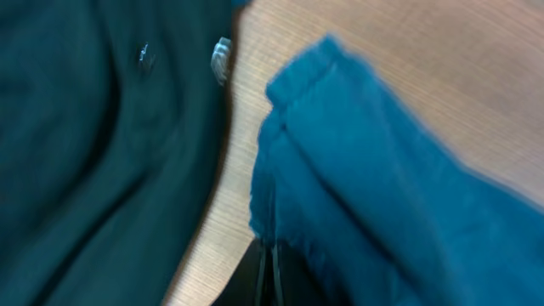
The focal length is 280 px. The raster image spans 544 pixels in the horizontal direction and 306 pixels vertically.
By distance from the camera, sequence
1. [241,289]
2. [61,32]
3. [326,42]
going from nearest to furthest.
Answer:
[241,289], [61,32], [326,42]

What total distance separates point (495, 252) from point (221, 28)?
237 millimetres

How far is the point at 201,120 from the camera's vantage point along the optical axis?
169mm

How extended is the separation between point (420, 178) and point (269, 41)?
0.14 meters

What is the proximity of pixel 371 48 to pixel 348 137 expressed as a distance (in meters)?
0.08

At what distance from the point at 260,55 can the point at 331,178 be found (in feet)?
0.32

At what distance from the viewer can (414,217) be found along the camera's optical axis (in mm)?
180

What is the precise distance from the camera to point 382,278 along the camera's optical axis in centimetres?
17.6

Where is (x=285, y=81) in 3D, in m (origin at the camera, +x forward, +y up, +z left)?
(0.191, 0.050, -0.009)

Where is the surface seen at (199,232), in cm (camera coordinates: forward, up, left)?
(17.6, -5.1, 4.7)

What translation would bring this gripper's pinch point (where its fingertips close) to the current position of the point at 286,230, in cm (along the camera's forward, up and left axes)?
(7.3, -1.3, -1.0)

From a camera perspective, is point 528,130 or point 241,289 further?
point 528,130

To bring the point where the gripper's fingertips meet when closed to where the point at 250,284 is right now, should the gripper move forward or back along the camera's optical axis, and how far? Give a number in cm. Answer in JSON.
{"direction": "back", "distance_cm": 3.2}

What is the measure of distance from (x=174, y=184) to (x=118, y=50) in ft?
0.27

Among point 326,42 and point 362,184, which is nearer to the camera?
point 362,184

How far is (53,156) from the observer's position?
146 millimetres

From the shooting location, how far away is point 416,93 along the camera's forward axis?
8.05 inches

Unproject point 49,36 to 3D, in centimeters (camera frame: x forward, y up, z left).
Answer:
(14.8, 6.4, 12.1)

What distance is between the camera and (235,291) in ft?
0.20

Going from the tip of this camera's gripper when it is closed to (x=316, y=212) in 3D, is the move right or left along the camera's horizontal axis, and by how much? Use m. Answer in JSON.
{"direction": "right", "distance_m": 0.028}

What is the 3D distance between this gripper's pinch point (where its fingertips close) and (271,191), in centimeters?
7.7

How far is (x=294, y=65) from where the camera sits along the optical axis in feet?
0.64

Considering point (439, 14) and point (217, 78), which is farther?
point (439, 14)

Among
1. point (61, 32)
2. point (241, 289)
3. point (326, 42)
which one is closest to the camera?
point (241, 289)

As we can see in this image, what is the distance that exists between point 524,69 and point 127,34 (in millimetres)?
289

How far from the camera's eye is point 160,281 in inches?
6.37

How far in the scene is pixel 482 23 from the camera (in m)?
0.22
